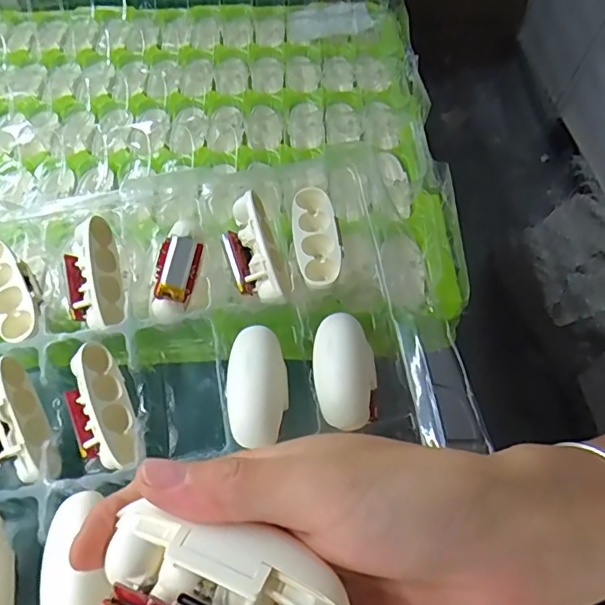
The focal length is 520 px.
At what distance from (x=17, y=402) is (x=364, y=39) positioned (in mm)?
414

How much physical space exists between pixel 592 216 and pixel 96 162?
100.2 cm

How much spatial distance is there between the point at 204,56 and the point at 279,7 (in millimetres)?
94

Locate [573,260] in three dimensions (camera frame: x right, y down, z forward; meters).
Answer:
(0.544, -0.085, 1.045)

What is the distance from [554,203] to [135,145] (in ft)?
3.253

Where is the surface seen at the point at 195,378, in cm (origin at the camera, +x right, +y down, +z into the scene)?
(-5.9, 4.2, 28.5)

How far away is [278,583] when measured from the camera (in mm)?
127

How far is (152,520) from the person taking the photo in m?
0.137

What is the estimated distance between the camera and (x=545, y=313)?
1.025 metres

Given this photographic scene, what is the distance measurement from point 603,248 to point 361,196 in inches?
33.31

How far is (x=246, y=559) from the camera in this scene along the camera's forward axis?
0.128 m

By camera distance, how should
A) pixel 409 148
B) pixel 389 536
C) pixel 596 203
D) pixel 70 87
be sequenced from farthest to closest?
1. pixel 596 203
2. pixel 70 87
3. pixel 409 148
4. pixel 389 536

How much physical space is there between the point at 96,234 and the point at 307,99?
235 mm

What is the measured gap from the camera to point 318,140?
413 millimetres

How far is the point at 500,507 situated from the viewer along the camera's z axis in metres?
0.139

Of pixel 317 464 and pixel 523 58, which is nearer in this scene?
pixel 317 464

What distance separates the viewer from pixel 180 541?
131 mm

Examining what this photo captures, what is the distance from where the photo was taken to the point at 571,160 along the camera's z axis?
3.413 feet

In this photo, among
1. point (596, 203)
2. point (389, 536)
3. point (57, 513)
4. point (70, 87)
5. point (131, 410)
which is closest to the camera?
point (389, 536)

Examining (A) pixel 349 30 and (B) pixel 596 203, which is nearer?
(A) pixel 349 30

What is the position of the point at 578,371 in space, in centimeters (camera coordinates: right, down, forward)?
(51.7, 12.9, 97.3)

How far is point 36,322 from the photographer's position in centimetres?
26.7
